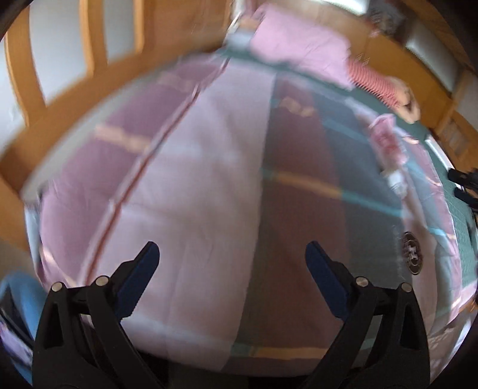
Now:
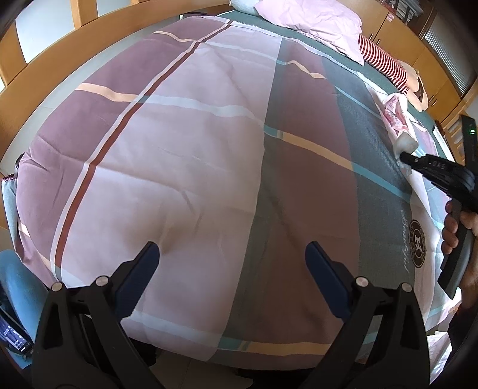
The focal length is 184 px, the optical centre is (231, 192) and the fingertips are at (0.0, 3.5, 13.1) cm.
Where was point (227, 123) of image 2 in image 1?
[229, 168]
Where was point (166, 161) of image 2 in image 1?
[181, 202]
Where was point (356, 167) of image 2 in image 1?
[345, 195]
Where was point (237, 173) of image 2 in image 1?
[240, 210]
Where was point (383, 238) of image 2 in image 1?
[375, 253]
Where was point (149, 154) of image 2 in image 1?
[167, 196]
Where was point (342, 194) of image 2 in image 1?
[333, 220]
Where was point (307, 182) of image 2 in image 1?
[300, 214]
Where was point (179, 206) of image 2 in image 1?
[195, 238]
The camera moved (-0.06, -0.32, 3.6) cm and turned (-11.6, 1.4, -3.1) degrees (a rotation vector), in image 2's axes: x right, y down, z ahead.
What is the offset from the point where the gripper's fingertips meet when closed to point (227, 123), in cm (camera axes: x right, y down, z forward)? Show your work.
Same point in image 1: (229, 168)
Lens distortion: small
Without the rotation = (229, 168) rotated by (11.6, -1.4, 3.1) degrees = (227, 128)
Parallax in y = 128 - 123 = 5 px, too small to triangulate
Depth by eye ≈ 17.9 cm
Right of the camera ≈ -0.4 cm
Down from the camera ≈ -7.1 cm
Offset = (right, down, depth) - fingertips = (-0.4, -7.1, 17.9) - (0.0, 3.5, 13.1) = (-0.4, -10.6, 4.8) cm
If I closed now, would that point be between the fingertips? no
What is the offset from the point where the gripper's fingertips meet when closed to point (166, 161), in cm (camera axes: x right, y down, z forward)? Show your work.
Same point in image 1: (181, 202)
Lens distortion: too large to triangulate
Depth by eye ≈ 14.9 cm
Right of the camera ≈ -5.6 cm
Down from the camera ≈ -2.6 cm
Offset = (right, down, depth) - fingertips = (-5.6, -2.6, 14.9) - (0.0, 3.5, 13.1) = (-5.6, -6.1, 1.8) cm
If I closed now, would that point be between the fingertips? no
